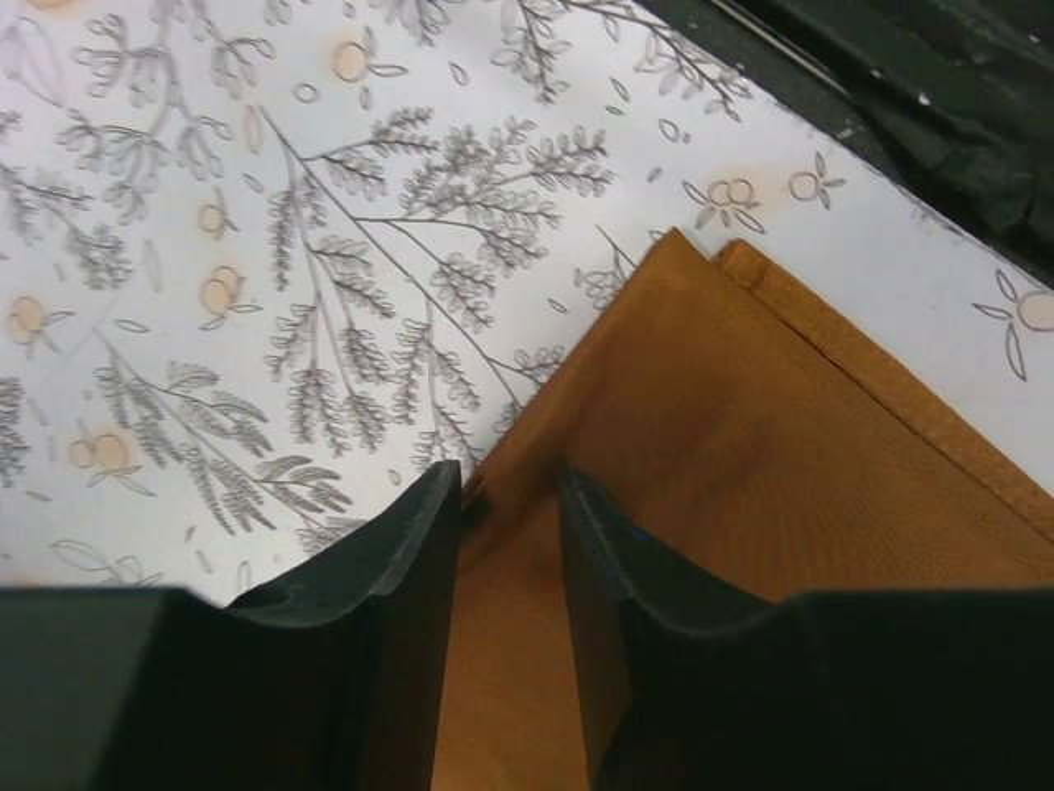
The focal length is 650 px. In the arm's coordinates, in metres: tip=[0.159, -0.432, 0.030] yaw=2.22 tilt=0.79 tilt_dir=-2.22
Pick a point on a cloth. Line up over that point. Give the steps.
Cloth: pixel (741, 419)
Spot straight below the gripper: (511, 476)
Offset right in the picture: about 0.051 m
Offset up in the picture: about 0.016 m
Picture right, in the arm's axes = (cos(yaw), sin(yaw)) = (cos(2.22), sin(2.22)) = (-0.605, 0.797)
Picture up, in the arm's axes = (-sin(yaw), cos(yaw)) = (-0.797, -0.605)
Move = offset right * picture right + offset up * picture up = 0.051 * (-0.605, 0.797) + 0.016 * (-0.797, -0.605) = (-0.044, 0.031) m
Goal = tip + move = (0.159, -0.432) + (-0.044, 0.031) = (0.115, -0.401) m
Distance to move = sqrt((-0.044)^2 + 0.031^2) = 0.054 m
Lined up already (within 0.02 m)? 0.054 >= 0.02, so no
